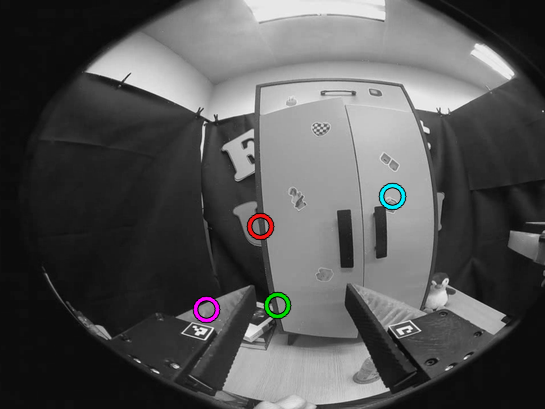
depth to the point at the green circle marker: 45.9cm
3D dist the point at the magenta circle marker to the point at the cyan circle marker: 44.3cm
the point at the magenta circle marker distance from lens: 9.7cm
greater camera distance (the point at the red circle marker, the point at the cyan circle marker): the point at the red circle marker
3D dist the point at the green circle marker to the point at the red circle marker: 27.5cm
